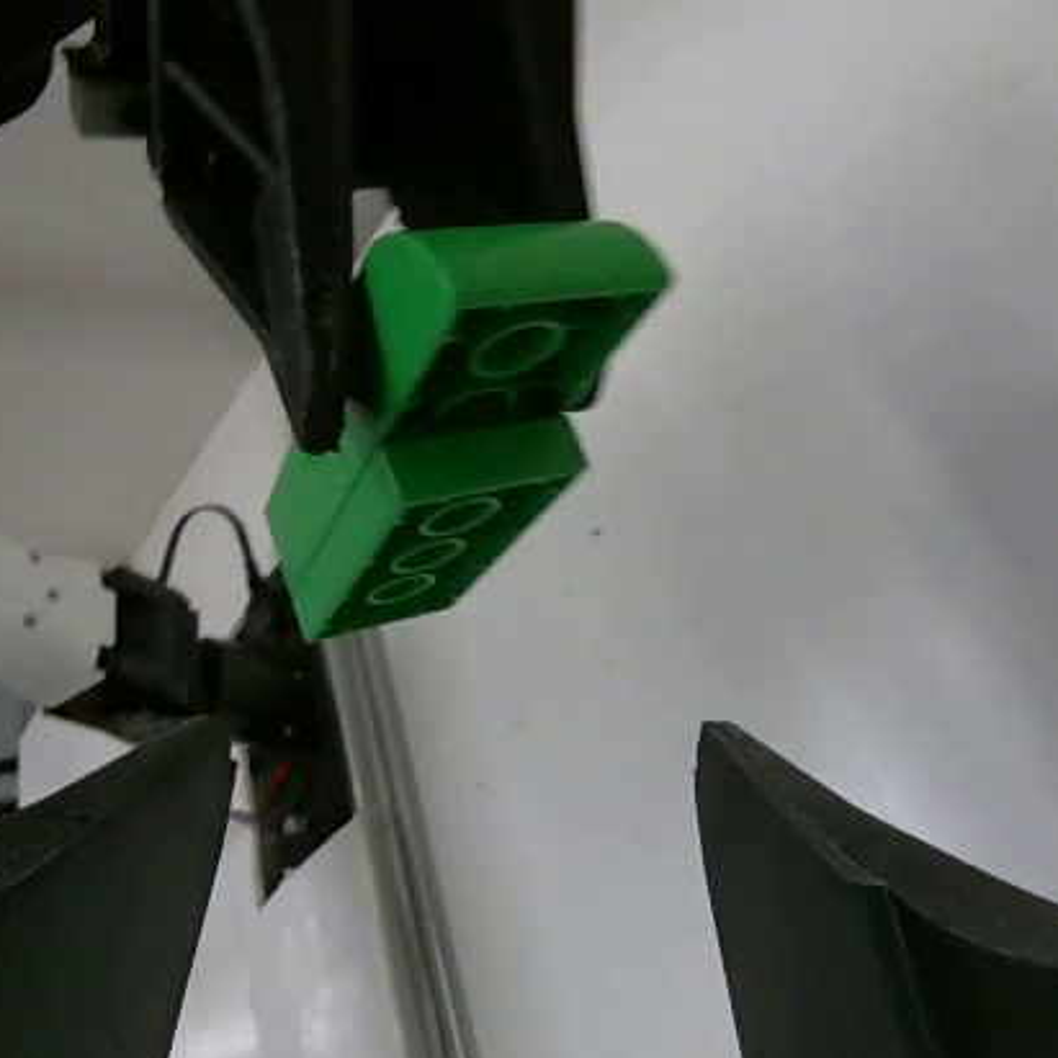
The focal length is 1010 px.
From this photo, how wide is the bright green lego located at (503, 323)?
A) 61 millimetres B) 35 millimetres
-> B
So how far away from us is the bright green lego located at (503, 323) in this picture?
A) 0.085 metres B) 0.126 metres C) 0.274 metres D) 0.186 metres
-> B
